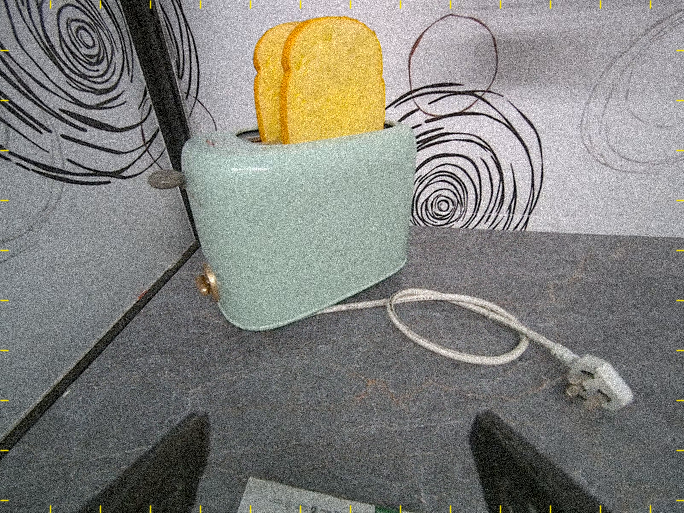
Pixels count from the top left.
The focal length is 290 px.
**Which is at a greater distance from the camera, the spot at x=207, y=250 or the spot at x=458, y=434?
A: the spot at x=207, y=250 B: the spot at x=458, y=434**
A

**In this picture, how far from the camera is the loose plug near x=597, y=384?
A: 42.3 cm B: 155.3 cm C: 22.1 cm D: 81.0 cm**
C

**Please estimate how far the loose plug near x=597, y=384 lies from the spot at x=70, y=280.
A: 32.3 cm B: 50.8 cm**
B

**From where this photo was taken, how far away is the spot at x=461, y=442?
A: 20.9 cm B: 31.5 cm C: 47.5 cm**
A

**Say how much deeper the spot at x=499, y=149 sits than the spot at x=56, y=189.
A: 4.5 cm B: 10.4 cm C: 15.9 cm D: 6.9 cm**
C

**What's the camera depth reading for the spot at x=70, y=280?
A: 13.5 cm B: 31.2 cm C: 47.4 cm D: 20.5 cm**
B

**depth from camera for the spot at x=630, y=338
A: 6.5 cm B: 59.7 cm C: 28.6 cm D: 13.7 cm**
C

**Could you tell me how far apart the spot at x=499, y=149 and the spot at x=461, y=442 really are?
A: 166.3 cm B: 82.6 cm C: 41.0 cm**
C

